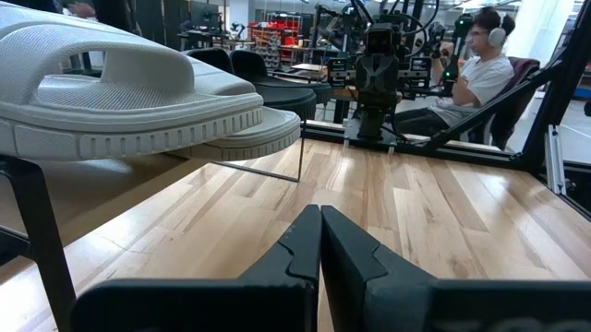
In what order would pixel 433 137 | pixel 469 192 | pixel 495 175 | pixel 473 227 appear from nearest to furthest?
pixel 473 227, pixel 469 192, pixel 495 175, pixel 433 137

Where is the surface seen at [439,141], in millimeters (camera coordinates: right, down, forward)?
(339, -66, 714)

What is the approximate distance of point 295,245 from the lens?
2.88 inches

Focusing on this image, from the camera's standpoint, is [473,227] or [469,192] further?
[469,192]

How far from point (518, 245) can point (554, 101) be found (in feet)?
1.299

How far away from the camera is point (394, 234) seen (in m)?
0.415

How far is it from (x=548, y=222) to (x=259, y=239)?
46.6 cm

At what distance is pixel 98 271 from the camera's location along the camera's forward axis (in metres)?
0.308

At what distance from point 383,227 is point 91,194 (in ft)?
1.188

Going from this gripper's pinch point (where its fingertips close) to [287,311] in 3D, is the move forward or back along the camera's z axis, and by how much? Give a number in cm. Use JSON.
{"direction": "back", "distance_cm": 7.4}

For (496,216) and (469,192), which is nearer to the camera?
(496,216)

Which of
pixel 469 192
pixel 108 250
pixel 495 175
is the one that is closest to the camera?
pixel 108 250

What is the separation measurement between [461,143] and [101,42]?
82.3 cm

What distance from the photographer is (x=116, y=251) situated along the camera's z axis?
33.7cm

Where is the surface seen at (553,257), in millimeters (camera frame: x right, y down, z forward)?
(343, 119, 396)

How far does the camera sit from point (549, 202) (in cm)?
54.9

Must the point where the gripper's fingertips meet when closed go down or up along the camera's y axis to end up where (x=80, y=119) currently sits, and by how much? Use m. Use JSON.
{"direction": "up", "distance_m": 0.037}

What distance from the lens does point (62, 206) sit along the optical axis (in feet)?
0.514

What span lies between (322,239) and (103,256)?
0.337m

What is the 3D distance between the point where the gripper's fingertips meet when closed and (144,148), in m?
0.075

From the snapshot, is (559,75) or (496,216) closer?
(496,216)

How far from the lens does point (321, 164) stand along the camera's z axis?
627 millimetres

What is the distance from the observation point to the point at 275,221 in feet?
1.385

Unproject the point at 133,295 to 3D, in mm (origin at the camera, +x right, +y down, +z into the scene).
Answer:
(-19, 15, 35)

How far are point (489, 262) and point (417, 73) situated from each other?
32.2cm

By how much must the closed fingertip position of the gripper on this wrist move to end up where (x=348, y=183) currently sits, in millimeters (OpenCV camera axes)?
(84, 8, 444)

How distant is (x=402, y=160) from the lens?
69.1cm
